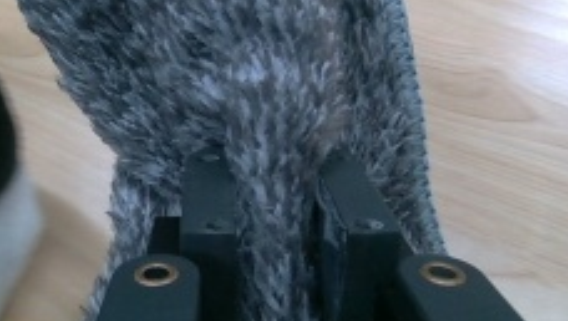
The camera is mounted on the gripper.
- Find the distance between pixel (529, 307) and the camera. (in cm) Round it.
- About 18 cm.
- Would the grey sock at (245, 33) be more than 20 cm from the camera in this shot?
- No
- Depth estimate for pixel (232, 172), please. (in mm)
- 92 mm.
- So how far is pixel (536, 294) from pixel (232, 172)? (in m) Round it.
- I'd say 0.14 m.
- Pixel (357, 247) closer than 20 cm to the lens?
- Yes
